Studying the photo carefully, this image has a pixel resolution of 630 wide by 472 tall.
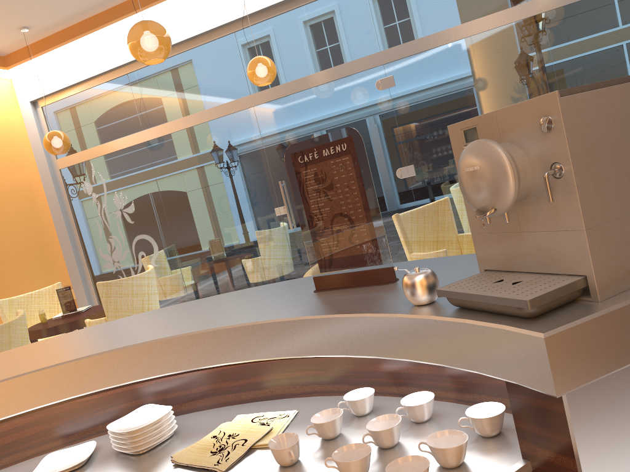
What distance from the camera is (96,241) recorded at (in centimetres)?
775

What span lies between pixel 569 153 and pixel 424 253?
11.4 feet

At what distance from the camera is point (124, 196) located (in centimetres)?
745

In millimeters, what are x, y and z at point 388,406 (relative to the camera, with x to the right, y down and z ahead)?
(181, 420, 1341)

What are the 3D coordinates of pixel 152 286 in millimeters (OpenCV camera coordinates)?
(-1603, 502, 5396)

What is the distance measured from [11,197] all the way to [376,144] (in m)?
4.92

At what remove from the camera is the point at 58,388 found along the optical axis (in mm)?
1432

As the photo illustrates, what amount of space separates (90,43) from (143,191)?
200 centimetres

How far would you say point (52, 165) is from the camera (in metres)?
7.78

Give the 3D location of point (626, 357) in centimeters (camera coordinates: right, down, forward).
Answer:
(48, 19, 84)

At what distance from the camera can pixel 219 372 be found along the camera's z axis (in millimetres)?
1605

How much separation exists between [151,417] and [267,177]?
5.32m

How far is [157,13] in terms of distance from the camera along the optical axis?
6.62 meters

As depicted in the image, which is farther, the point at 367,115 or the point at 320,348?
the point at 367,115

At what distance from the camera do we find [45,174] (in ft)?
25.4

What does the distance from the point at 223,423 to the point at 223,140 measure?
222 inches

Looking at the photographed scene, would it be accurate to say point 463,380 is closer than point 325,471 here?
No

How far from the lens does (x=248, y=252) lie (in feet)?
22.8

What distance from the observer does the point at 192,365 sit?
142 cm

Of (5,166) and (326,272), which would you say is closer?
(326,272)

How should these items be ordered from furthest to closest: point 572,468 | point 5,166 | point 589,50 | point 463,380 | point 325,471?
point 5,166
point 589,50
point 463,380
point 325,471
point 572,468

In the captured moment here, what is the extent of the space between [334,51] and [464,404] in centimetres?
546

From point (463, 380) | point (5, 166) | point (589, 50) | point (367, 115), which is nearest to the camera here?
point (463, 380)
